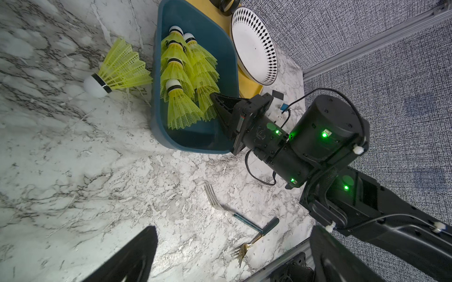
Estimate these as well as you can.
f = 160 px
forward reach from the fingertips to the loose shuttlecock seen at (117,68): 16.7 cm.
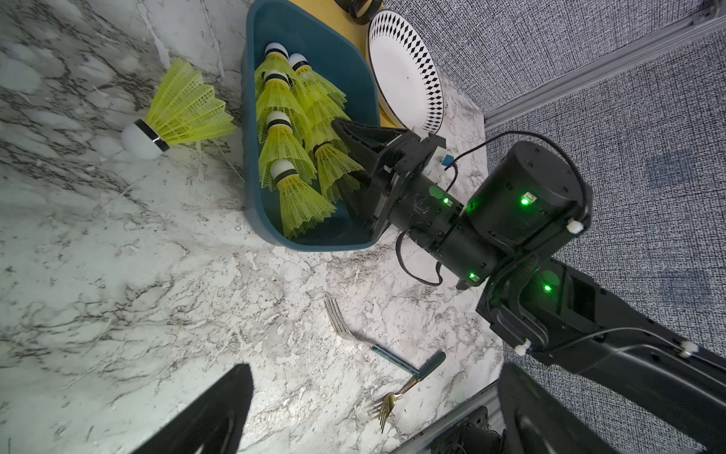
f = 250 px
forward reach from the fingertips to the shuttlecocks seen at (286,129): 22.1 cm.
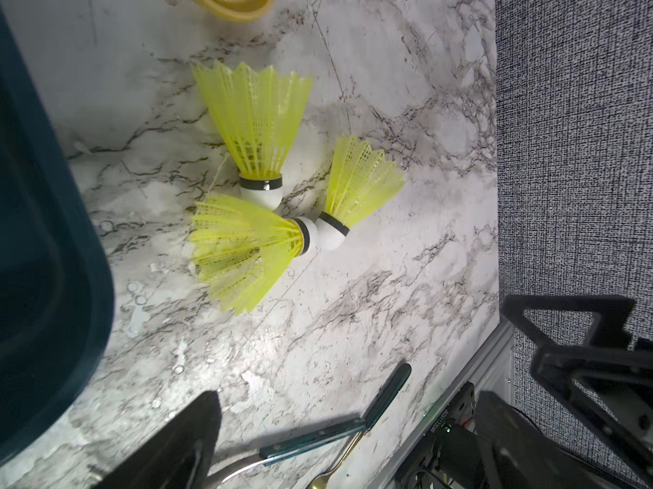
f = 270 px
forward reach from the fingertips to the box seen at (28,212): 5.0 cm.
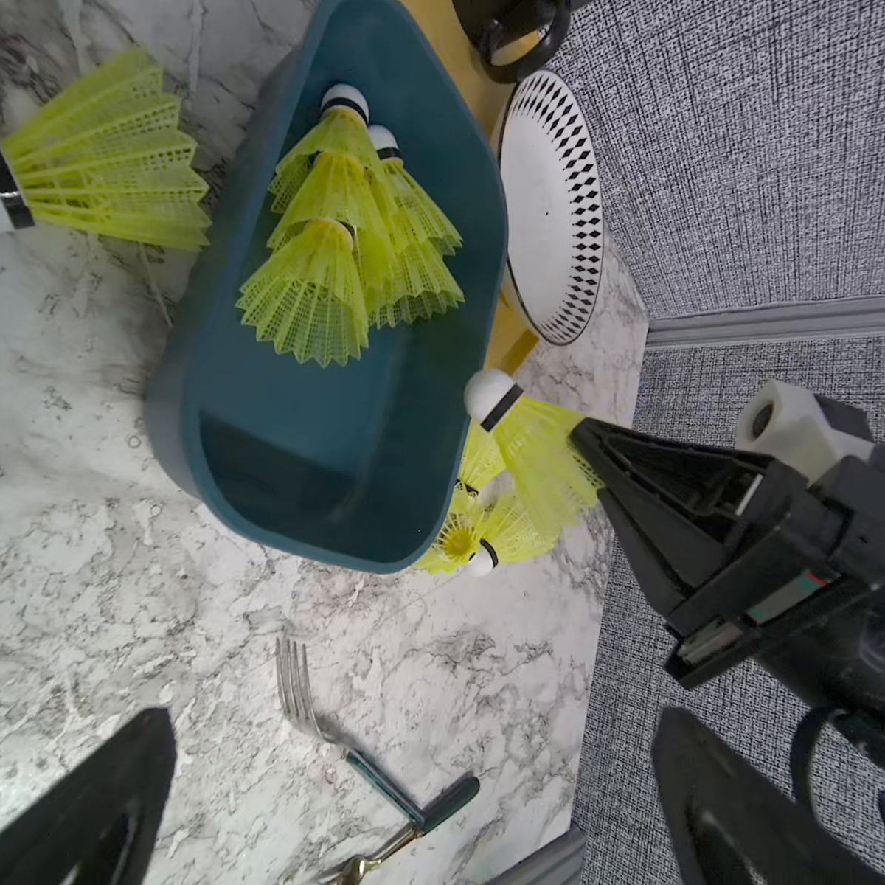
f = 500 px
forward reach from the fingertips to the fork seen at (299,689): 13.7 cm.
